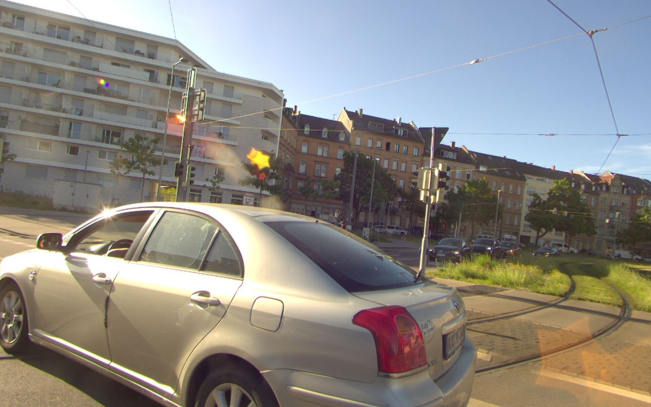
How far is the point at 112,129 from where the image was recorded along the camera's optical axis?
47.3 metres

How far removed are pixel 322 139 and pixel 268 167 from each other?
43790 millimetres

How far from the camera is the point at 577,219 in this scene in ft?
217

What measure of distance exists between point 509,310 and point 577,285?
9.41 metres

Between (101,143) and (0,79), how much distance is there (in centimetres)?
1216

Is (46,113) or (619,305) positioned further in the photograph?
(46,113)

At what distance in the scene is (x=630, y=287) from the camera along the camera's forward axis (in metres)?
16.1

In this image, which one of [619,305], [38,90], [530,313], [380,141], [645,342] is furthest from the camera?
[380,141]

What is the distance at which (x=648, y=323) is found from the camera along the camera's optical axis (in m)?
8.52

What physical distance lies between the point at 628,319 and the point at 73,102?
5511 cm

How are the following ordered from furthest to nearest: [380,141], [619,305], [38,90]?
1. [380,141]
2. [38,90]
3. [619,305]

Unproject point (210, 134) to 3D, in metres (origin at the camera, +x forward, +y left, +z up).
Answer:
(51.51, 15.43, 8.88)

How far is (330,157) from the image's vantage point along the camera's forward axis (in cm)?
7306

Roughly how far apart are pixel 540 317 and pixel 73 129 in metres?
53.7

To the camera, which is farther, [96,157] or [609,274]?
[96,157]

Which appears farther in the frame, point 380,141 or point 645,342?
point 380,141

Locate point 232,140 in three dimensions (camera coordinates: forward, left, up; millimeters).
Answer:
(52404, 12690, 8215)

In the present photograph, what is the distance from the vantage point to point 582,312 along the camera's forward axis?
9.05 m

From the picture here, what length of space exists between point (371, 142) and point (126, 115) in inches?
1719

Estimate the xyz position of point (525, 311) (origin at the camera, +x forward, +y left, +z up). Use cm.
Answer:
(833, -425, -221)

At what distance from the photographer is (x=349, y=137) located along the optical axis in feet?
244

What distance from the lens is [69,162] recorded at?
4634cm

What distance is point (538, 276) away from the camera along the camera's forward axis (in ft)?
56.3
